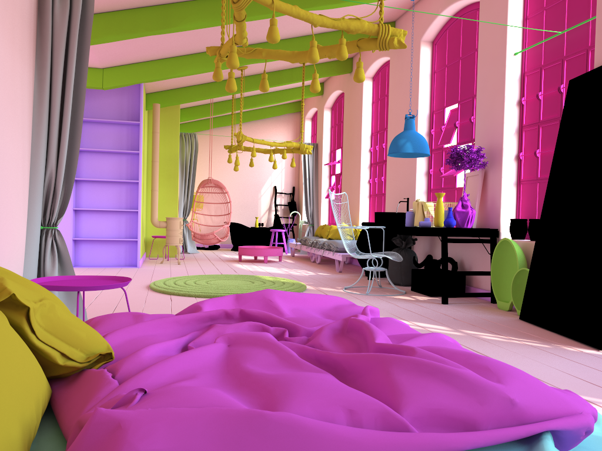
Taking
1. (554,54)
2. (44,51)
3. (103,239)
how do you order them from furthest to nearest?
1. (103,239)
2. (554,54)
3. (44,51)

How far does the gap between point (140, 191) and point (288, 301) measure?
6295mm

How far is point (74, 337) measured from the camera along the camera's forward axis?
1.75 metres

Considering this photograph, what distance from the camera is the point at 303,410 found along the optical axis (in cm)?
133

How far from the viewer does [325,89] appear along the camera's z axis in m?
12.2

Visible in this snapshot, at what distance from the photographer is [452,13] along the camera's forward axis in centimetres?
706

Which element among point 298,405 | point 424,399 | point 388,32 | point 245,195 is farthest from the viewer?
point 245,195

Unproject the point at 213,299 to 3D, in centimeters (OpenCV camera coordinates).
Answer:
(-43, 33, 254)

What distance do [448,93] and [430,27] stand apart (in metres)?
1.01

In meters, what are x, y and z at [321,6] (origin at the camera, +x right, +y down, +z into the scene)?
(0.24, -2.64, 6.11)

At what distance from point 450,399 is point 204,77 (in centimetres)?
870

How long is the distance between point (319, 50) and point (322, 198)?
307 inches

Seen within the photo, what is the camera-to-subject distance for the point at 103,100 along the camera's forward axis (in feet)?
27.6

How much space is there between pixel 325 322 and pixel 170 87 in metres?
8.13

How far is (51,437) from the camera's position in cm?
150

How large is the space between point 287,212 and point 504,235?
923cm

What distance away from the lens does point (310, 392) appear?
4.59ft

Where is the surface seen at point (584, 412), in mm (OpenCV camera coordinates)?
(931, 595, 1711)

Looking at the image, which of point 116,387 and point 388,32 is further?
point 388,32

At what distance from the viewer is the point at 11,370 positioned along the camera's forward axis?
1.24 meters

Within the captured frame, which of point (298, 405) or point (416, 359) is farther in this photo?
point (416, 359)

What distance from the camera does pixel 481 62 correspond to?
6105 mm

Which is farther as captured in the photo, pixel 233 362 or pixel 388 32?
pixel 388 32
